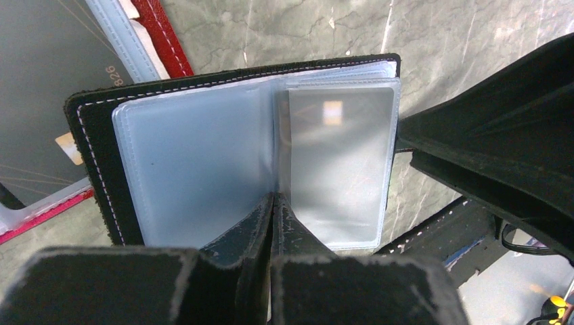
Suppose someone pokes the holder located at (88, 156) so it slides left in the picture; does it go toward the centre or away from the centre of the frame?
Away from the centre

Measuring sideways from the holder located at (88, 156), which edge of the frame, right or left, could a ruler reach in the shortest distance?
Left

